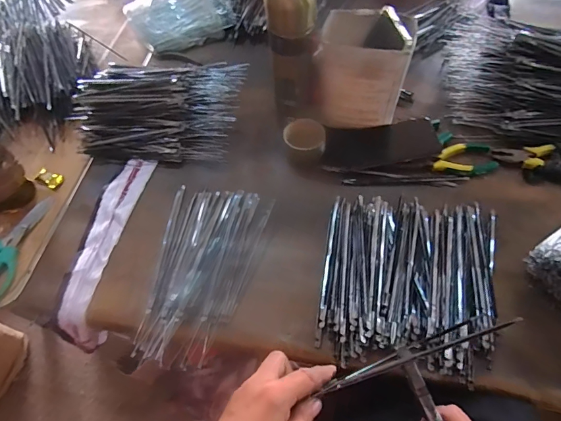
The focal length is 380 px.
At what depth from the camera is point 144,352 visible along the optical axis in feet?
1.58

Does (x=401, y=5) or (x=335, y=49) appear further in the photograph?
(x=401, y=5)

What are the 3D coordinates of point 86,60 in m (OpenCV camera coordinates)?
(-0.402, -0.312, 0.797)

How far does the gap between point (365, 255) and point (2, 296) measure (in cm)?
51.8

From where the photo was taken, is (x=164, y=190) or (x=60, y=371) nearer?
(x=164, y=190)

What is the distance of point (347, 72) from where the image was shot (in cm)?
54.1

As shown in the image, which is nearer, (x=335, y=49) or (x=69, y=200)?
(x=335, y=49)

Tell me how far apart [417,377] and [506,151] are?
41.9cm

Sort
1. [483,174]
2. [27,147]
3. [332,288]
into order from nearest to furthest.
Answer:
[332,288] → [483,174] → [27,147]

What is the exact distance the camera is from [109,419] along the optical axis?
1052 mm

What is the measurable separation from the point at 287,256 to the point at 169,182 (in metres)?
0.24

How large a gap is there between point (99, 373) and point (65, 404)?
4.27 inches

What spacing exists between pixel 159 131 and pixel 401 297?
445 mm

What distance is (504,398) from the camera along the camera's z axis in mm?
429

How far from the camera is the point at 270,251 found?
539 millimetres

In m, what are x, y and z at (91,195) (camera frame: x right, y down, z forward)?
(-0.301, -0.024, 0.610)

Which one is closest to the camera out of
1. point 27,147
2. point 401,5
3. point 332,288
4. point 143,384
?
point 332,288

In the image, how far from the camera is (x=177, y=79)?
0.62 meters

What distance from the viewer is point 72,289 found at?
0.53 meters

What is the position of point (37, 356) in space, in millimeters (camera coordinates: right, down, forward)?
(-723, 435, 1142)

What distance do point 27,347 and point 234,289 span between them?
97.6cm

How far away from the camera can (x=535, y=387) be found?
434mm

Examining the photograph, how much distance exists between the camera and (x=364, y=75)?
0.54 meters
